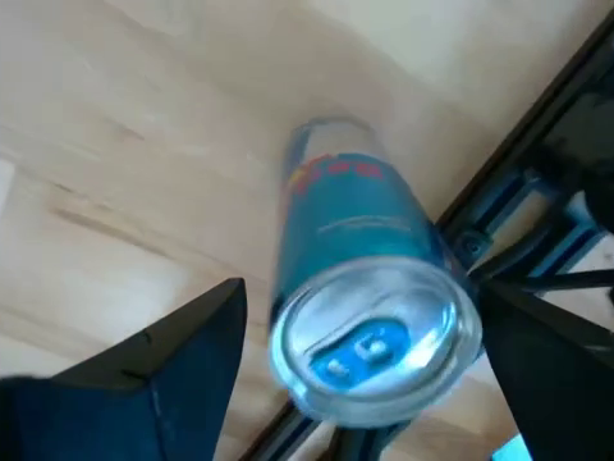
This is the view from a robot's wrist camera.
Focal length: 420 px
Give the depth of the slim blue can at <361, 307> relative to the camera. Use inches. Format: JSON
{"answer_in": 3.7}
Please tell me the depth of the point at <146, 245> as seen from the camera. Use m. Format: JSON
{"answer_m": 0.238}
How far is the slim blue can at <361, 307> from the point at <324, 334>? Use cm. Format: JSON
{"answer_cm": 1.0}
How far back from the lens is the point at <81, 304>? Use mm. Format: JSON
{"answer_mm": 258}
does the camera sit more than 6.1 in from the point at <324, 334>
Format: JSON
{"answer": false}
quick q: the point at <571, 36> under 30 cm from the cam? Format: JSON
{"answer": true}
